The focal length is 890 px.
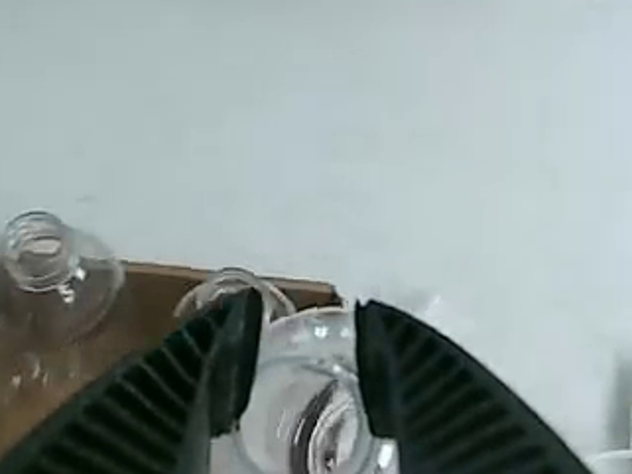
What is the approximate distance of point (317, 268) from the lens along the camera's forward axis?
0.378 metres

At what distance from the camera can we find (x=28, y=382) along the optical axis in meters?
0.315

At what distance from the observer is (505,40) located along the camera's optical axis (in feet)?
1.481

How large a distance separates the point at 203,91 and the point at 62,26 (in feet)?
0.262

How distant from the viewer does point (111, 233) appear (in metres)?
0.380

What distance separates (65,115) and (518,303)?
220mm

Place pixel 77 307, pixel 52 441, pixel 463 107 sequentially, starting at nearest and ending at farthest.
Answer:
pixel 52 441, pixel 77 307, pixel 463 107

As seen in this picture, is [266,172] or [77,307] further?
[266,172]

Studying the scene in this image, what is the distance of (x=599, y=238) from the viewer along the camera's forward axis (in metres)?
0.396

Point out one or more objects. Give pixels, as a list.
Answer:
- bottle (308, 445)

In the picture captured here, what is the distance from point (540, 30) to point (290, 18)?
13.1 cm

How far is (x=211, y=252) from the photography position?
378 millimetres

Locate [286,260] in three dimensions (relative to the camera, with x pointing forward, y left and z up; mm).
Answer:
(379, 13, -10)

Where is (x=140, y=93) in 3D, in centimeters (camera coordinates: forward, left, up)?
(41.7, 8.3, 6.8)

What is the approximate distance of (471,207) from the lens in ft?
1.311

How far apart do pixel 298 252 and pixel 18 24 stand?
18.3 cm

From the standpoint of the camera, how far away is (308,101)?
0.423 meters

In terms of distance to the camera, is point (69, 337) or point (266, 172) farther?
point (266, 172)
